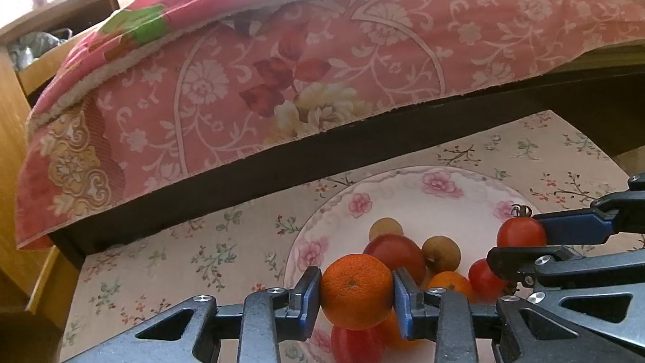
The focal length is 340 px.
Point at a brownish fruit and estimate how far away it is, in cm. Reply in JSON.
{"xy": [442, 254], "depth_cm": 21.1}
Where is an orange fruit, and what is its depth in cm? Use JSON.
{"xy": [357, 284], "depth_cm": 13.5}
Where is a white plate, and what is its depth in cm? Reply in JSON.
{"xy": [462, 205], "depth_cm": 25.6}
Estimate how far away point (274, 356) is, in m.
0.07
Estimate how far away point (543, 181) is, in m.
0.28
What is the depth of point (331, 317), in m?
0.14
